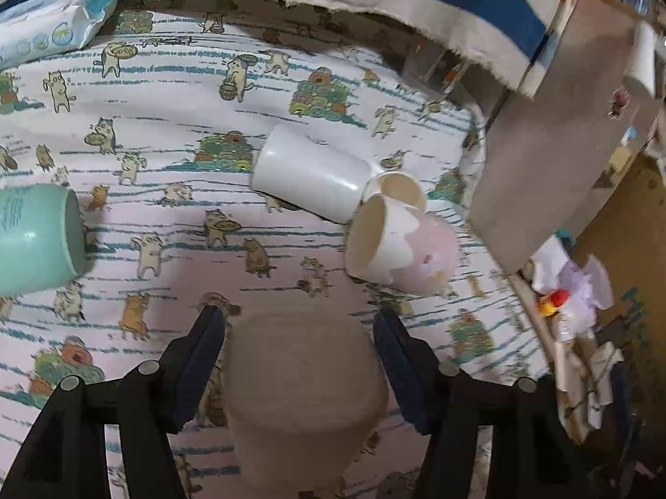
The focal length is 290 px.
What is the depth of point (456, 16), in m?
0.212
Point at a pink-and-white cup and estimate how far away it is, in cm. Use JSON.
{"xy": [401, 247], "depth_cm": 23.0}
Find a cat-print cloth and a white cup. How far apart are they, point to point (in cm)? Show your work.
Cat-print cloth: pixel (152, 121), depth: about 26.7 cm
White cup: pixel (315, 177), depth: about 28.4 cm
Difference in the image plane: about 18.5 cm
Depth difference = 28.4 - 26.7 = 1.7 cm
Distance = sqrt(difference in the image plane^2 + depth difference^2) = sqrt(18.5^2 + 1.7^2) = 18.6 cm
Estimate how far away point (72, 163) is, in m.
0.266
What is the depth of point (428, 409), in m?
0.061
